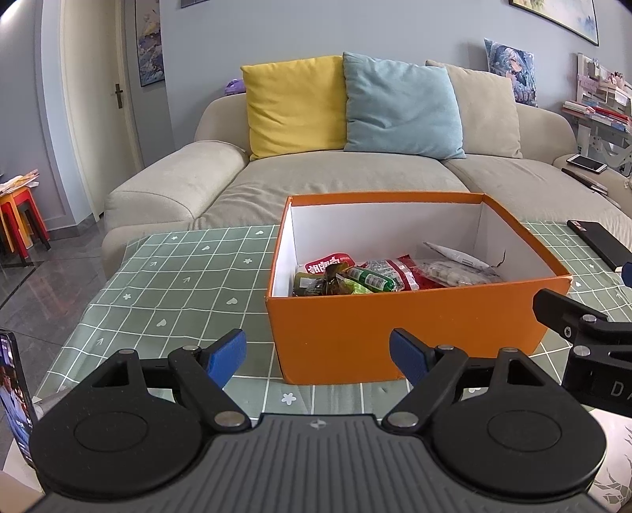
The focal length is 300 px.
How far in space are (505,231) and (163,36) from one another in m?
1.71

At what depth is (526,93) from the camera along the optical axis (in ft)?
3.43

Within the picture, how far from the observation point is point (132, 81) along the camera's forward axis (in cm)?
192.2

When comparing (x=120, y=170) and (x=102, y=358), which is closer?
(x=102, y=358)

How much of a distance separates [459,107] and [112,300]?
1.25 meters

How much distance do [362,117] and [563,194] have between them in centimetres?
74.6

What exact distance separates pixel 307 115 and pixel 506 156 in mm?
840

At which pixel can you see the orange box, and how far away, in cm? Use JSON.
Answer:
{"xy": [342, 335], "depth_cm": 23.3}

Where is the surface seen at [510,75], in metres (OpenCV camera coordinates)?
(0.965, -0.940, 1.002)

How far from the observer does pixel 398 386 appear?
26.9cm

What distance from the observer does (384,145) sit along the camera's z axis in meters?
0.95

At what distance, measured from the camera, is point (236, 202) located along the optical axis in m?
0.69

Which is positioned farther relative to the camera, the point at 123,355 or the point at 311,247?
the point at 311,247

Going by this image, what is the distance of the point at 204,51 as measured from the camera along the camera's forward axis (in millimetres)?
1106

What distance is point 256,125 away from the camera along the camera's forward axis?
1023mm

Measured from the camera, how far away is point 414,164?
0.83 meters

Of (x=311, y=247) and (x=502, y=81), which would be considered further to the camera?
(x=502, y=81)

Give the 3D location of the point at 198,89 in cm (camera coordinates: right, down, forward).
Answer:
(-60.1, -88.4, 121.8)
